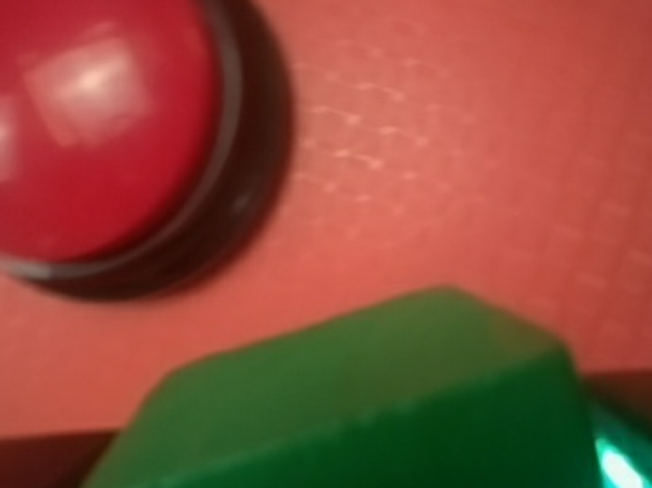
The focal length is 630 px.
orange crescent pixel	No orange crescent in view
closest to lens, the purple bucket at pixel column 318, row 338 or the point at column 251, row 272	Can't see any purple bucket
